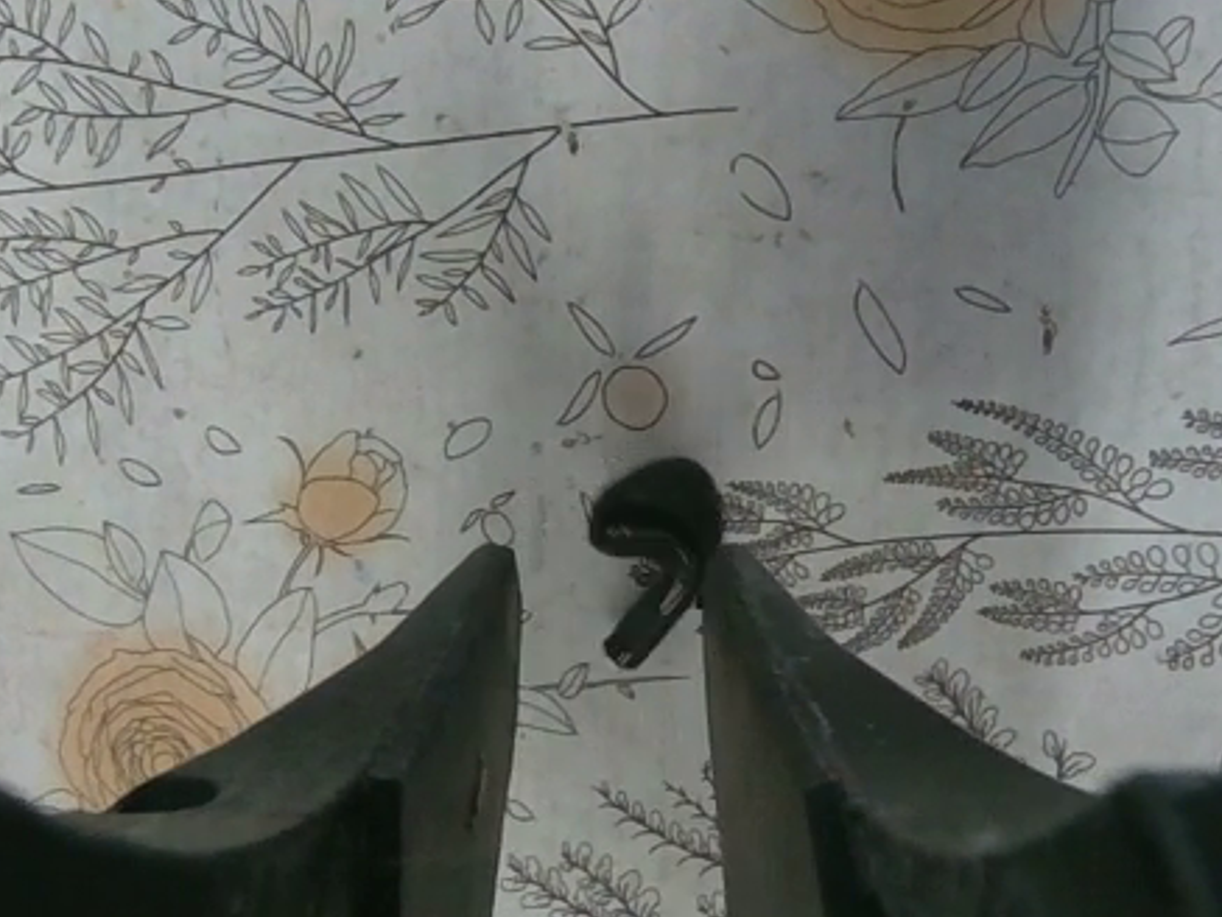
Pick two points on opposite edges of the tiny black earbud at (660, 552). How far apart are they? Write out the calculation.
True span ≈ 2.4 cm
Edges: (647, 464), (671, 627)
Span in the image = √((671 - 647)² + (627 - 464)²) = 165 px
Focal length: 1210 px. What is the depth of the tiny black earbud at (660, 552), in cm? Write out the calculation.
Depth = focal length × true span / span in the image = 1210 × 2.4 / 165 = 17.6 cm
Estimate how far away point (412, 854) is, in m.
0.077
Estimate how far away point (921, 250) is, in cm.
16.0
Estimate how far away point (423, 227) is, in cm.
17.5
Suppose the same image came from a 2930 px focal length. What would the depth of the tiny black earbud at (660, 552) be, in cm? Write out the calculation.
Depth = focal length × true span / span in the image = 2930 × 2.4 / 165 = 42.6 cm
